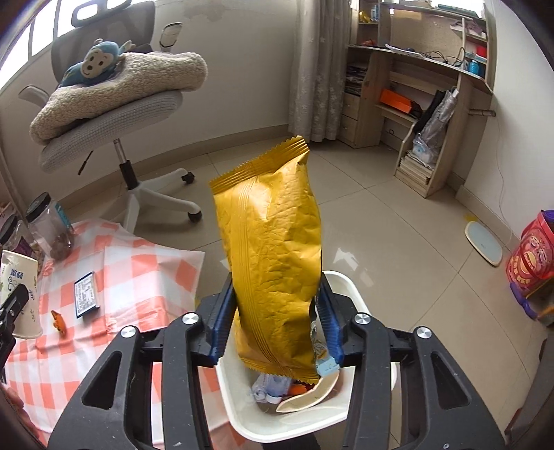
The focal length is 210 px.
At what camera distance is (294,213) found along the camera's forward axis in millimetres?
98

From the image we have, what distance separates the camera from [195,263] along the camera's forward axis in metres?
0.46

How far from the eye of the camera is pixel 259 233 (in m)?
0.10

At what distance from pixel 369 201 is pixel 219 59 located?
1.12 metres

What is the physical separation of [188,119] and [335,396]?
1.39 meters

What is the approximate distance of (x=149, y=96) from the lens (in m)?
0.41

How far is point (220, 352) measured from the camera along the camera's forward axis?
7.3 centimetres

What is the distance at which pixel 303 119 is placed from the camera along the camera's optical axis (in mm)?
1141

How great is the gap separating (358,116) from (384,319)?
1.17m

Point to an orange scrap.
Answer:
[59,322]

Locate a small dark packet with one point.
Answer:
(87, 294)

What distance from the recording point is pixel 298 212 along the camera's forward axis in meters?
0.10

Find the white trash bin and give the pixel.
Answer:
(242, 415)

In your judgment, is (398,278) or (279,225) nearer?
(279,225)

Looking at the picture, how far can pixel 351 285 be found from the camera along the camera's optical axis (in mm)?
308

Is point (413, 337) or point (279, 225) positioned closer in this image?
point (413, 337)

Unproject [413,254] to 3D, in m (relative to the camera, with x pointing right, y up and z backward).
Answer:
(0.513, -0.106, -0.678)

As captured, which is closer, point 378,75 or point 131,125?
point 131,125

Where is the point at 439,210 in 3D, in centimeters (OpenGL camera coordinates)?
(83.3, 7.9, -85.9)

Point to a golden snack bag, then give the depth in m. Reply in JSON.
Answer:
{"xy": [274, 249], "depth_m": 0.097}

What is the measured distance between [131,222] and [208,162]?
2.059 feet
